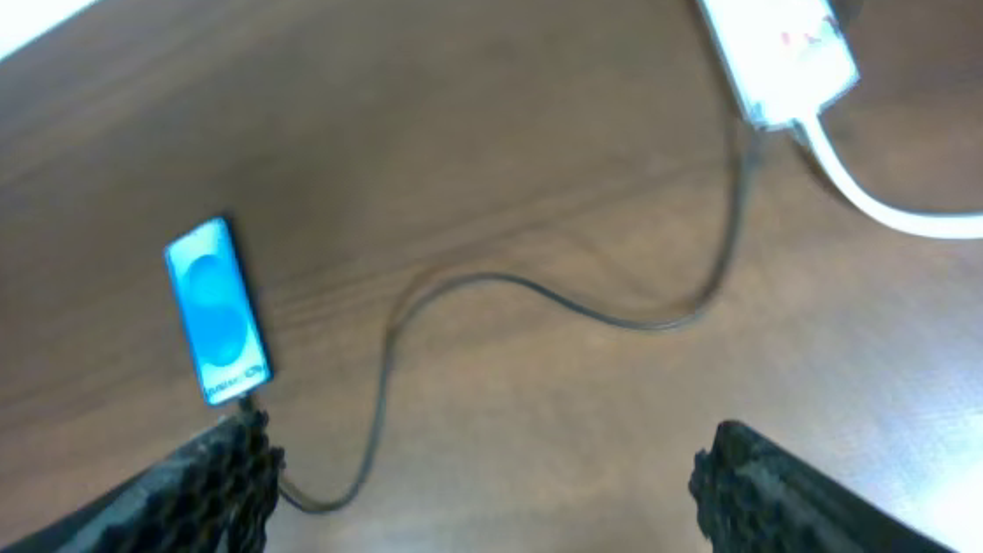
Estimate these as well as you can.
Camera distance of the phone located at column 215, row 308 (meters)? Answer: 0.505
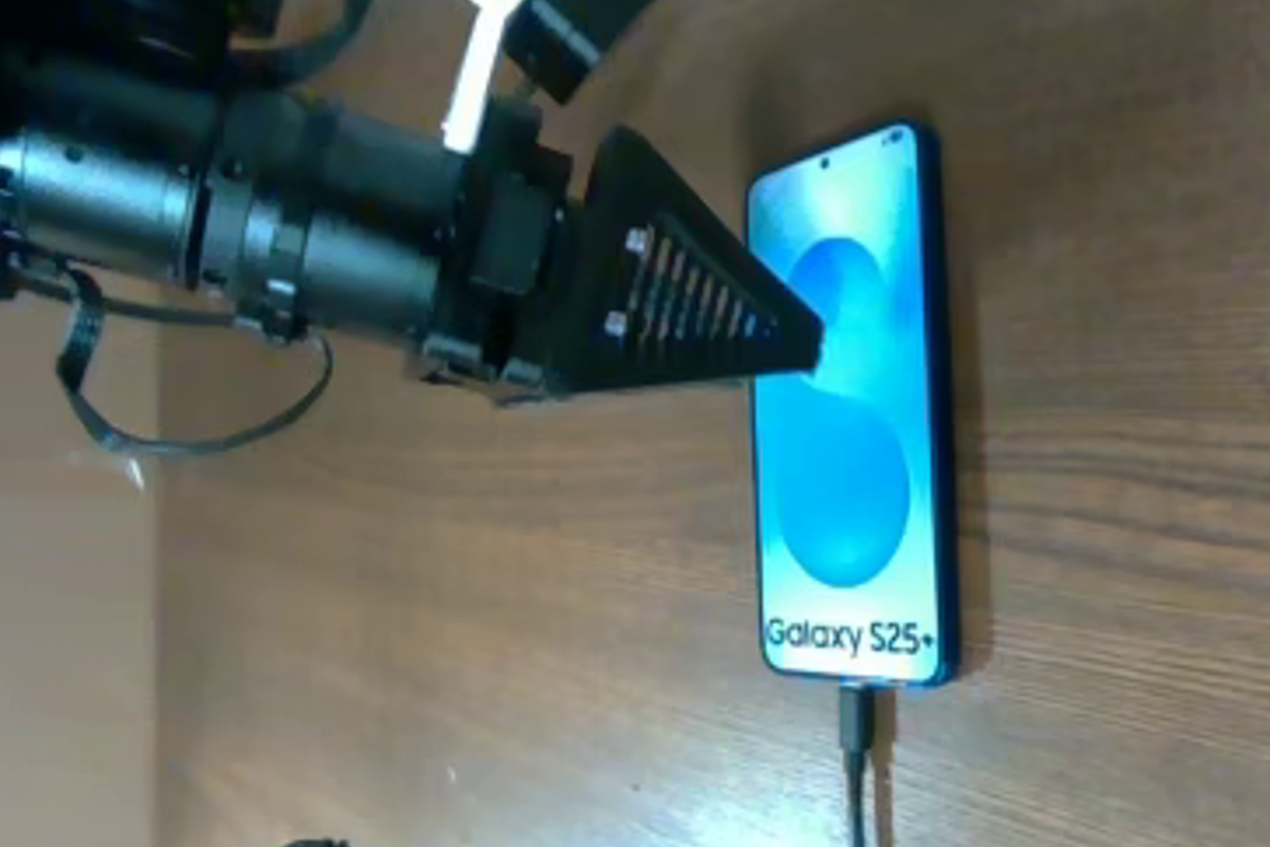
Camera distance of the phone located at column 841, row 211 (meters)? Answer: 0.334
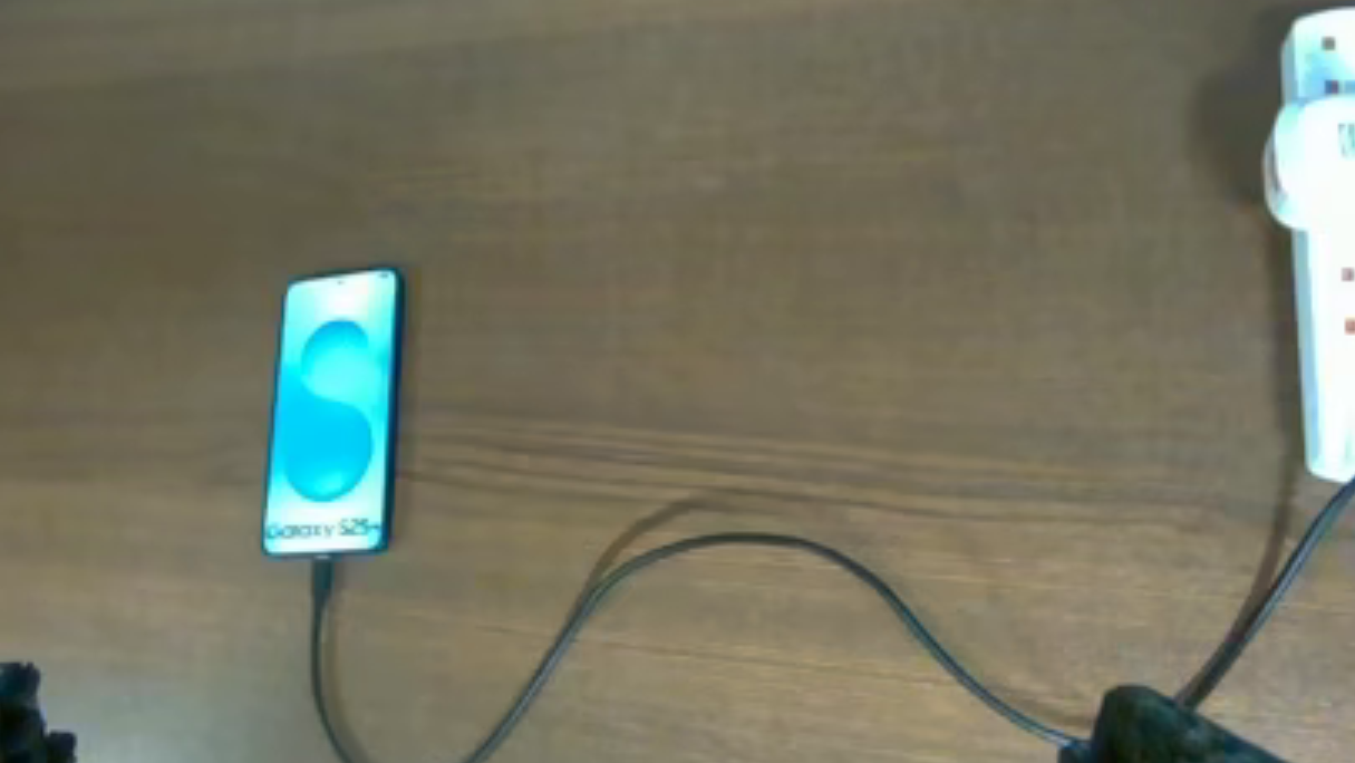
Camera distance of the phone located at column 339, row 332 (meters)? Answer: 0.610
